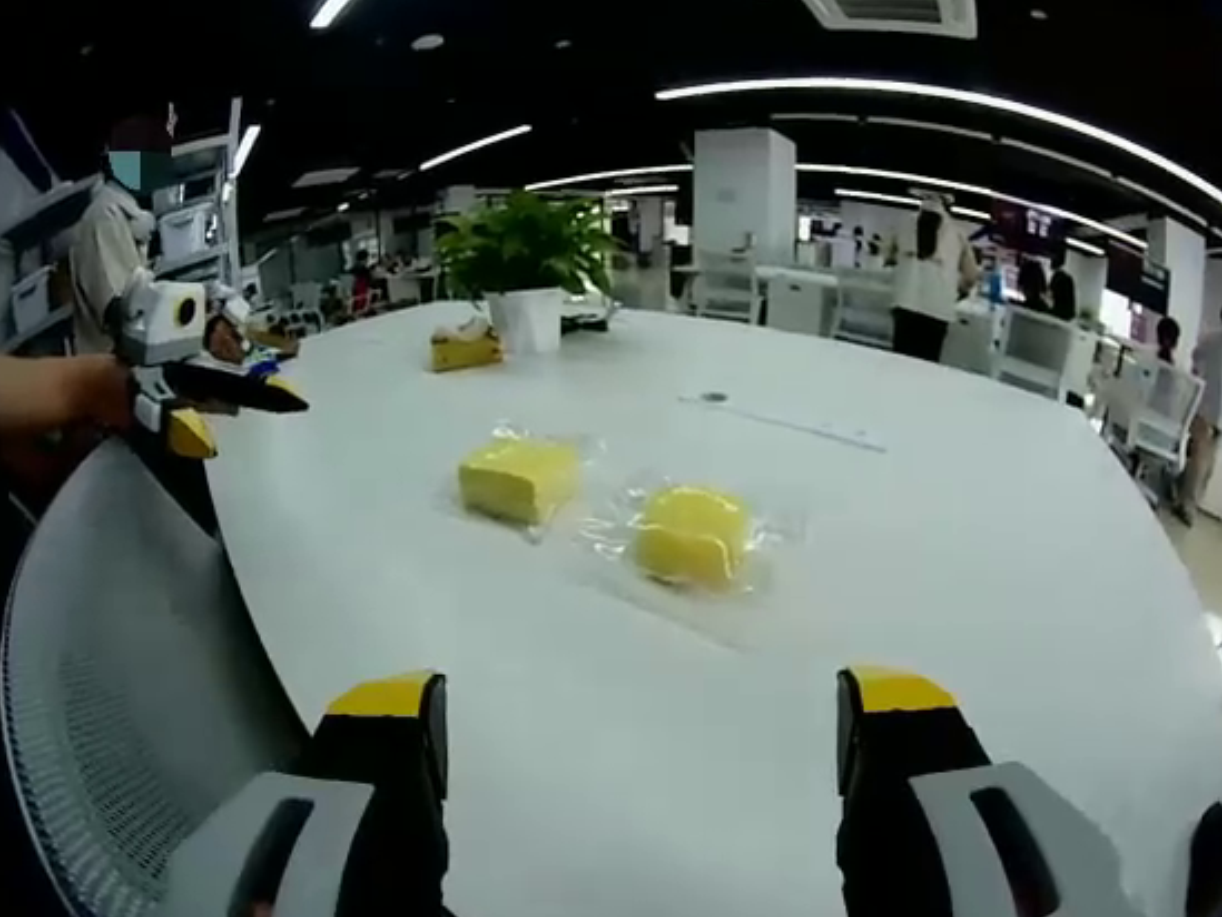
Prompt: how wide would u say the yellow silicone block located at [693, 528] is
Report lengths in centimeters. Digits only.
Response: 7.4

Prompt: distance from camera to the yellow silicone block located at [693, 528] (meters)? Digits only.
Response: 0.310

